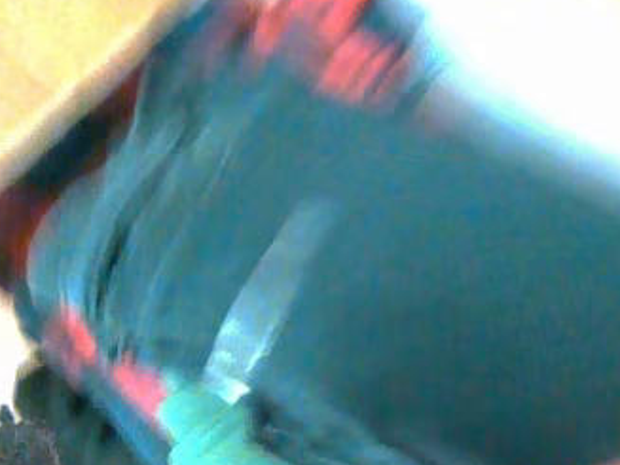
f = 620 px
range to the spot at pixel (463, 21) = 247 mm
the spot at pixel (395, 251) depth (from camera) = 163 mm
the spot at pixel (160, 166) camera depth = 197 mm
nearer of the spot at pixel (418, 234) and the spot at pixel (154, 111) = the spot at pixel (418, 234)
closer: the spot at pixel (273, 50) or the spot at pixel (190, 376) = the spot at pixel (190, 376)
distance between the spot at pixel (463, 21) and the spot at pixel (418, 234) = 122 mm
